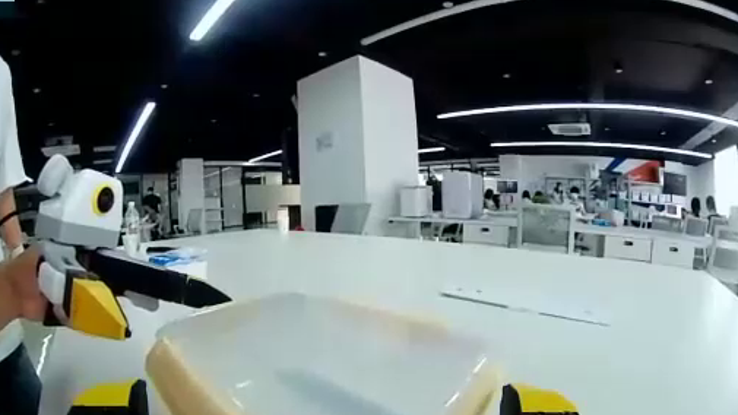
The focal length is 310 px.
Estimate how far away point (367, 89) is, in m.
3.09
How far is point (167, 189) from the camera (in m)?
5.99
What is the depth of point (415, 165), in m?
3.68
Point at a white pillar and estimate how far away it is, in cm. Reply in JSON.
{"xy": [357, 117], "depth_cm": 311.8}
